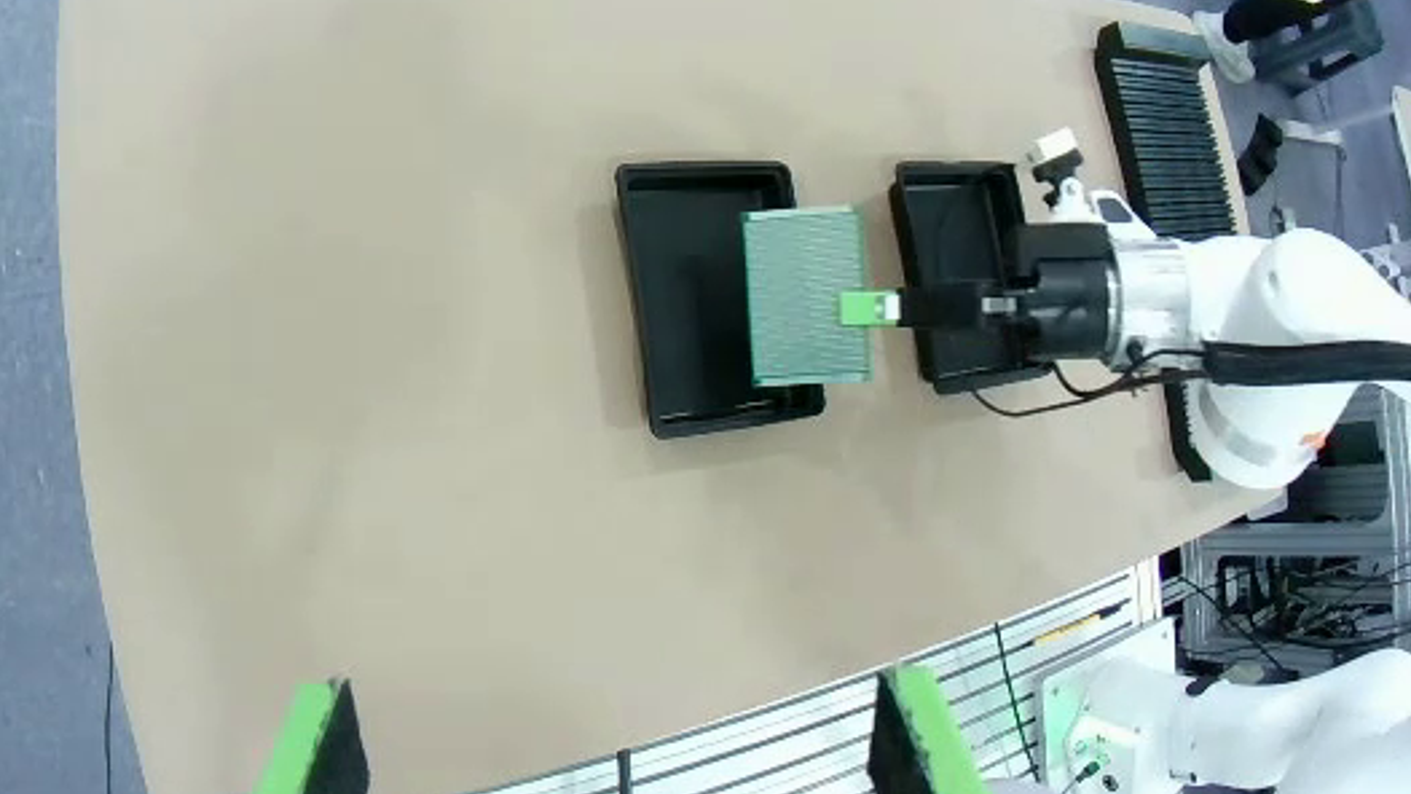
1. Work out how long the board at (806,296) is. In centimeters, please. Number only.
11.7
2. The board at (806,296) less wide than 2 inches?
No
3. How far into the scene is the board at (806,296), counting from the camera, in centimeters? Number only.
63.7
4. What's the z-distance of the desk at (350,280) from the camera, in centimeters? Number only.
59.8
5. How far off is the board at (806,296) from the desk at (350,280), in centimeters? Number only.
29.9
